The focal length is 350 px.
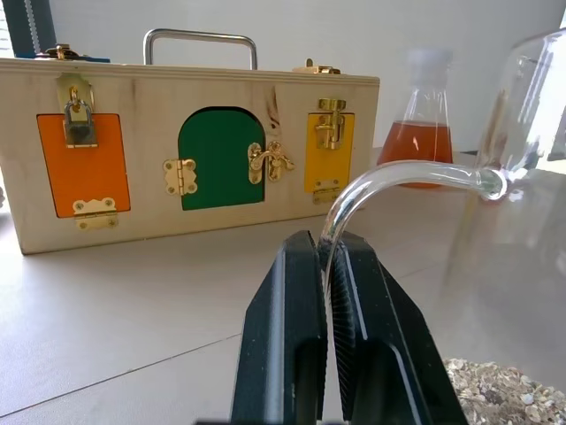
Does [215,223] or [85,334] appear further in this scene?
[215,223]

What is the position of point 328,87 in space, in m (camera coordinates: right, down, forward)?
(0.038, -0.107, 0.291)

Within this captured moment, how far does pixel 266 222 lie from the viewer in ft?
1.030

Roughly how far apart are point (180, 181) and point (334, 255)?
0.678ft

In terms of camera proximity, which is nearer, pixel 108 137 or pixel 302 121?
pixel 108 137

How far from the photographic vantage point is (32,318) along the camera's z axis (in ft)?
0.607

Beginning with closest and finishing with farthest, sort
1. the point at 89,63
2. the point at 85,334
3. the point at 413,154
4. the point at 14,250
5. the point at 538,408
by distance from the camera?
the point at 538,408 → the point at 85,334 → the point at 89,63 → the point at 14,250 → the point at 413,154

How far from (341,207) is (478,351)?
13.3 centimetres

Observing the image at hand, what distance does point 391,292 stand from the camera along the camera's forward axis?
69 millimetres

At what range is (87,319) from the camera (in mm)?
186

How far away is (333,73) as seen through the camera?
0.988ft

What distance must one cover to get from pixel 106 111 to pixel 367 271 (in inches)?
8.76

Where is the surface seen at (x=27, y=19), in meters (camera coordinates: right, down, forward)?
(-0.360, -0.278, 0.489)

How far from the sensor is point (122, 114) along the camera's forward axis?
235 mm

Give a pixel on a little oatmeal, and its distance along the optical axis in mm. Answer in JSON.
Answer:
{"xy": [506, 395], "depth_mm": 140}

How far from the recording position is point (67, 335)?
17.4cm

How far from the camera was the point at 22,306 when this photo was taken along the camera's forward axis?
193 mm

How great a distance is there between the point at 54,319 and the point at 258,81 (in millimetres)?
205
